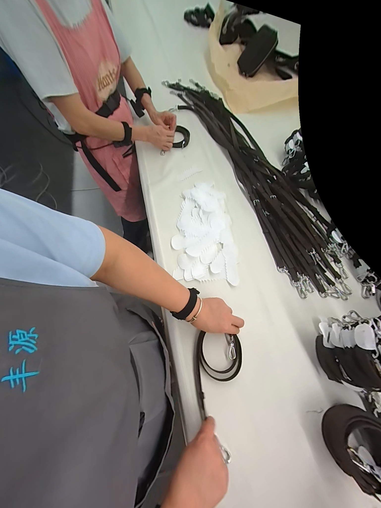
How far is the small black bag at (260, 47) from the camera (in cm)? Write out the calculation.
Edge pixels: (273, 29), (240, 73)
Physical span ≈ 28.2 cm
Apparent span = sqrt((273 - 240)^2 + (73 - 29)^2) = 55 px
Focal length ≈ 180 px
Distance = focal length * physical span / apparent span = 180 * 28.2 / 55 = 92.3 cm
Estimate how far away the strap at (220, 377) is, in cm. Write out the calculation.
Edge pixels: (237, 335), (225, 462)
Physical span ≈ 28.5 cm
Apparent span = sqrt((237 - 225)^2 + (462 - 335)^2) = 128 px
Distance = focal length * physical span / apparent span = 180 * 28.5 / 128 = 40.1 cm
